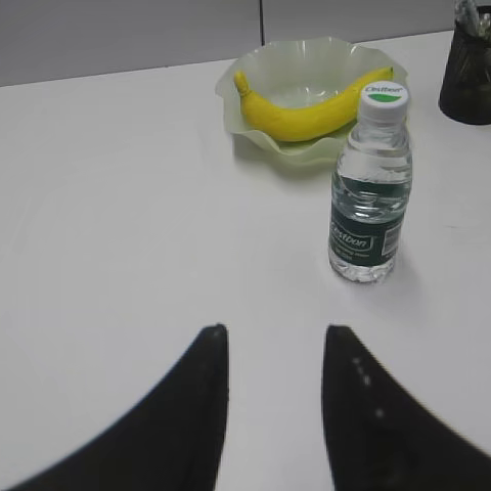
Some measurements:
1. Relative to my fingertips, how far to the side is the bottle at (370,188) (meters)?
0.072 m right
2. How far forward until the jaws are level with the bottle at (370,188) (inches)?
~9.6 in
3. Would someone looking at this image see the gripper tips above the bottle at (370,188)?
no
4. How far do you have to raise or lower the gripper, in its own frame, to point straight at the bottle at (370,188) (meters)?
0.027 m down
